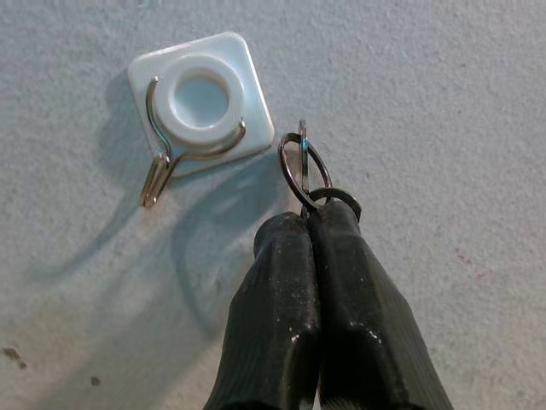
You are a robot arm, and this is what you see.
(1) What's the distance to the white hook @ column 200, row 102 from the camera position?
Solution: approximately 11.8 cm
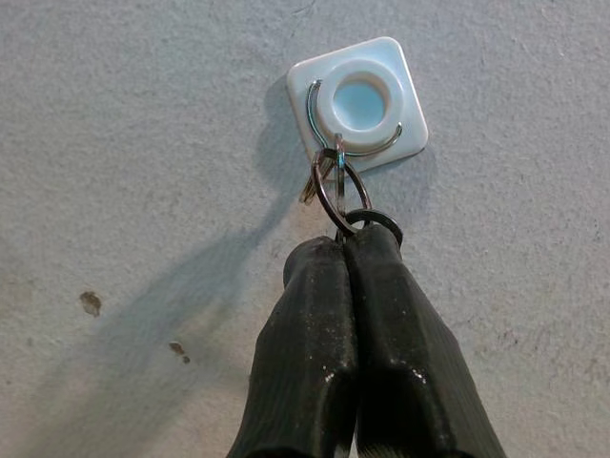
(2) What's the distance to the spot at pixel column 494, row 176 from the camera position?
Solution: approximately 14.3 cm
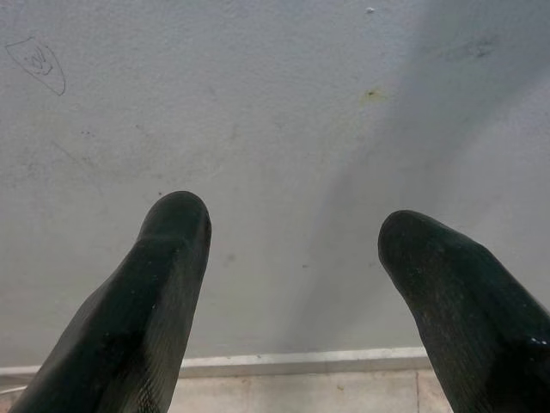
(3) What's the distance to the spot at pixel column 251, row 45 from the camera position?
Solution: approximately 24.1 cm
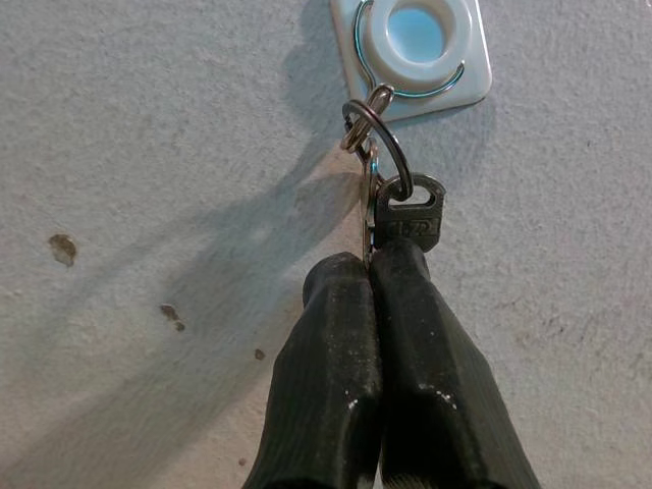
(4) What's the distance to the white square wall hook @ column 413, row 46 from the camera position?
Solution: approximately 12.0 cm
